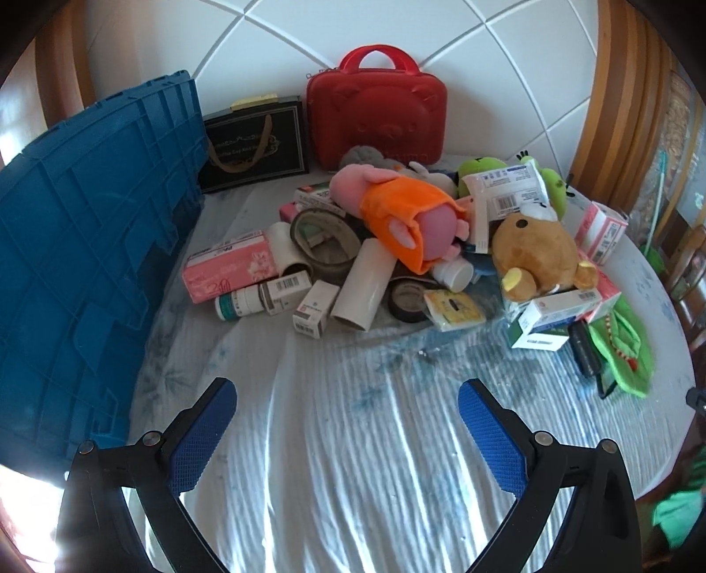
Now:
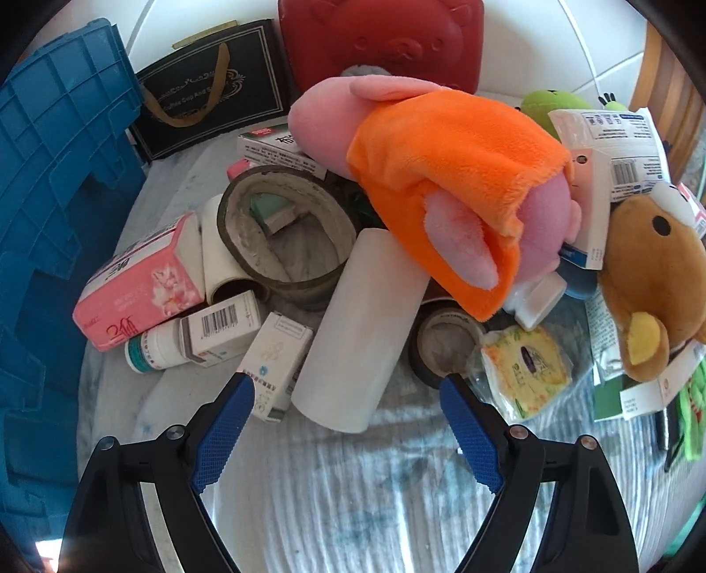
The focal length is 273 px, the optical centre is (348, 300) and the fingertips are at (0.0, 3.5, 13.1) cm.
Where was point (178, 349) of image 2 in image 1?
[260, 299]
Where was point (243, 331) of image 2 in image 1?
[302, 288]
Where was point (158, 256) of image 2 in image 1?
[257, 245]
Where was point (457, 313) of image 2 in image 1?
[413, 284]
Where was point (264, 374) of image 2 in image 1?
[315, 306]
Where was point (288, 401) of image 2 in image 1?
[326, 323]
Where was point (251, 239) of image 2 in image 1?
[305, 245]
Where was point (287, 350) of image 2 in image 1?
[327, 296]
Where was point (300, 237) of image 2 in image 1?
[326, 251]
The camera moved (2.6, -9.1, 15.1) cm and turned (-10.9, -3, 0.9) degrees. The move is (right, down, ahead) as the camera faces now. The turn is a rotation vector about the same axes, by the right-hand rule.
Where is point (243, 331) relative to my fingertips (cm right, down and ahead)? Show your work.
In image 1: (302, 288)
Lens distortion: small
With the camera's turn undone = (302, 288) rotated by (10.9, 3, -0.9) degrees = (315, 236)
Shift in y = 236 - 331 = -95 px
Pixels from centre = 236 - 300 = -64 px
Depth = (focal length · move down - pixels from centre · move ahead) / shift = (273 · (-9.1) - (-64) · 15.1) / (-95) = (-2484.3 - (-966.4)) / (-95) = -1517.9 / (-95) = 16.0 cm
Right of the camera ≈ -6.4 cm
Down from the camera ≈ 1.9 cm
Offset = (right, down, depth) - fingertips = (-6.4, 1.9, 16.0) - (0.0, 3.5, 13.1) = (-6.4, -1.6, 2.9) cm
Between the fingers? no
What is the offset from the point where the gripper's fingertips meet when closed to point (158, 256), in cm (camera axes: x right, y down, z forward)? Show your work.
In image 1: (257, 245)
Lens distortion: too large to triangulate
Depth by eye ≈ 13.9 cm
Right of the camera ≈ -11.9 cm
Down from the camera ≈ -2.8 cm
Offset = (right, down, depth) - fingertips = (-11.9, -2.8, 13.9) - (0.0, 3.5, 13.1) = (-11.9, -6.3, 0.8) cm
Between the fingers? no
